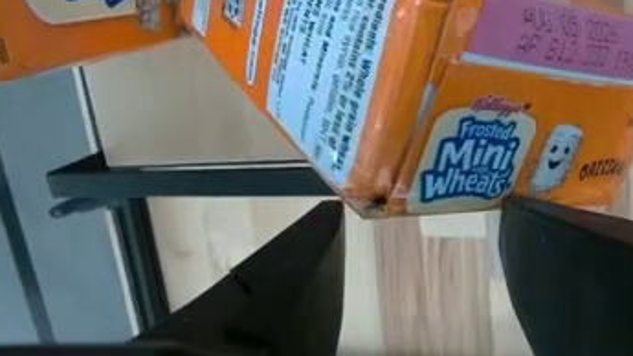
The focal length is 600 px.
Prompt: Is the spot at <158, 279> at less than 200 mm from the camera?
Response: no

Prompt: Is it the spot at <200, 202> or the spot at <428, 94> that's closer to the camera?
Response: Comparing how far the spot at <200, 202> and the spot at <428, 94> are from the camera, the nearer is the spot at <428, 94>.

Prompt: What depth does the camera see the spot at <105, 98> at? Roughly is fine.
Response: Relative to the camera, the spot at <105, 98> sits at a depth of 280 mm.

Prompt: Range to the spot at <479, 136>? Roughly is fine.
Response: Measured from the camera, the spot at <479, 136> is 107 mm away.

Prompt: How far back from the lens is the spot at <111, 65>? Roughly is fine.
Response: As far as I can tell, the spot at <111, 65> is 273 mm from the camera.

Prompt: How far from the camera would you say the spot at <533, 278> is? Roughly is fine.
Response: Looking through the camera, the spot at <533, 278> is about 88 mm away.

